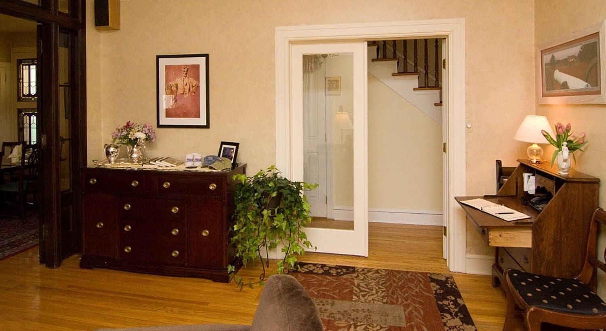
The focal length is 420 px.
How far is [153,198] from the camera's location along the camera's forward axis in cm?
368

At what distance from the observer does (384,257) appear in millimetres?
4137

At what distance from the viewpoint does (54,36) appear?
3781 millimetres

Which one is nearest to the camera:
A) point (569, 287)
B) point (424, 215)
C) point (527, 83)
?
point (569, 287)

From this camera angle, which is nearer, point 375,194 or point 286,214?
point 286,214

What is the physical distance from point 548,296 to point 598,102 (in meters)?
1.20

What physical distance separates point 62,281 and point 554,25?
4408 mm

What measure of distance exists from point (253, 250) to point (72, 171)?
79.8 inches

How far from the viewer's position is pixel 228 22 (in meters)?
4.04

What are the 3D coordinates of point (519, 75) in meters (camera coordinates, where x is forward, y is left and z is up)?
(3.55, -1.84, 0.77)

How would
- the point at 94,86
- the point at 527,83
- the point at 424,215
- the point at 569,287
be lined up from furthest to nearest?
the point at 424,215, the point at 94,86, the point at 527,83, the point at 569,287

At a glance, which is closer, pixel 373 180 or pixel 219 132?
pixel 219 132

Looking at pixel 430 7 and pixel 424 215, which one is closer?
pixel 430 7

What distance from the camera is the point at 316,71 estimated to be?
4.12m

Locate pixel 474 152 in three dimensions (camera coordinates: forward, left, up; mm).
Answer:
(3658, -1496, 115)

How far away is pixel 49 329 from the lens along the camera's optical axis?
8.98ft

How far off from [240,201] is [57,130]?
1869mm

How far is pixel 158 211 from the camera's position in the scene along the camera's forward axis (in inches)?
145

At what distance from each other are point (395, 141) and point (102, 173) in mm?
3471

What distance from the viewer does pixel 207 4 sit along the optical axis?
4.07 metres

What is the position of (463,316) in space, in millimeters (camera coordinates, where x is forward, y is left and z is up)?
(2896, -1114, -1042)

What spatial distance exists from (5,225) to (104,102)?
2498mm

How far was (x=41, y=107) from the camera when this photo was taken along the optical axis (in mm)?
3840
